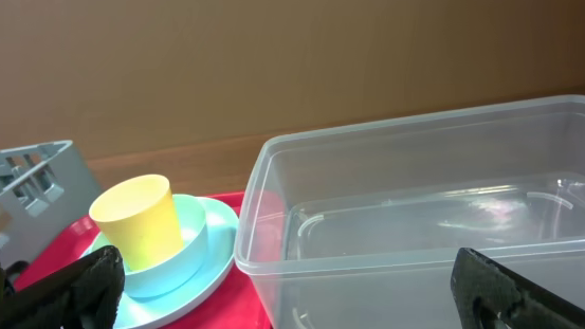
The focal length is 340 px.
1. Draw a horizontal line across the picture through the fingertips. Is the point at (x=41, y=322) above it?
No.
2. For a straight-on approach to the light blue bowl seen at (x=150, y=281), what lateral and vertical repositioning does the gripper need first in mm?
126 mm to the left; 179 mm down.
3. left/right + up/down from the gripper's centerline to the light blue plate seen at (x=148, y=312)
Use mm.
129 mm to the left; 205 mm down.
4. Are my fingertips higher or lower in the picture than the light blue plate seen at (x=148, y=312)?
Higher.
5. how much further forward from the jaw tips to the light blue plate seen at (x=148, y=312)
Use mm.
About 145 mm.
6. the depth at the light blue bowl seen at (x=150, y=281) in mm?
About 313 mm.
